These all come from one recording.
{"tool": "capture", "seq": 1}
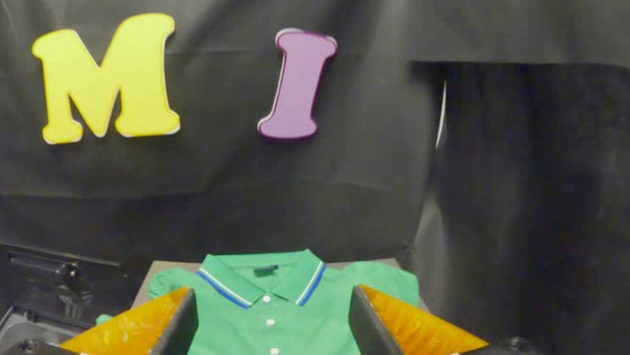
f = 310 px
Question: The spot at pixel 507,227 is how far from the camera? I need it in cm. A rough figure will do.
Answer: 55 centimeters

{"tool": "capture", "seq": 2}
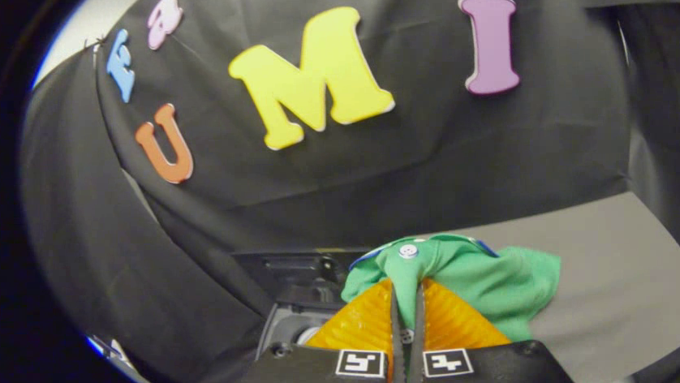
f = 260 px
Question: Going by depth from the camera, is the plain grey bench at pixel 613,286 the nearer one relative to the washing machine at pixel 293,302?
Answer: Yes

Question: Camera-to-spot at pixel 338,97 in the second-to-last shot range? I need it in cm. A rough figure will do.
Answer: 70 centimeters

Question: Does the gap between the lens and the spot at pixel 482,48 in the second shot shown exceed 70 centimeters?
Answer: No

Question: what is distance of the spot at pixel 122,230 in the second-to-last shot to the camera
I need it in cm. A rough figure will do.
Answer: 70 centimeters

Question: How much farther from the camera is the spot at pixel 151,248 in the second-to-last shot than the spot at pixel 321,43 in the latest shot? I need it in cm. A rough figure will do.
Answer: 23 centimeters

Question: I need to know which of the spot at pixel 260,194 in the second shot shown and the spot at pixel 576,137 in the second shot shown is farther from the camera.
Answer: The spot at pixel 260,194 in the second shot shown

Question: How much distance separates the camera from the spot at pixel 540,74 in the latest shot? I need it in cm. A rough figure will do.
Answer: 42 centimeters

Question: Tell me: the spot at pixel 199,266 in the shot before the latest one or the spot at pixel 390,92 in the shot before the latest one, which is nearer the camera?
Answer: The spot at pixel 199,266 in the shot before the latest one

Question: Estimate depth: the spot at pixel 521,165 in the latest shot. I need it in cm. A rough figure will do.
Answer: 59 centimeters

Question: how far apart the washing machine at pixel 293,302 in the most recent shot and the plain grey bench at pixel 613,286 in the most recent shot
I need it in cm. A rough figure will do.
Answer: 66 centimeters

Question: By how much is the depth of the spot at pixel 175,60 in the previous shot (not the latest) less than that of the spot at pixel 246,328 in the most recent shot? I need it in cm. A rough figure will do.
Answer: 71 centimeters

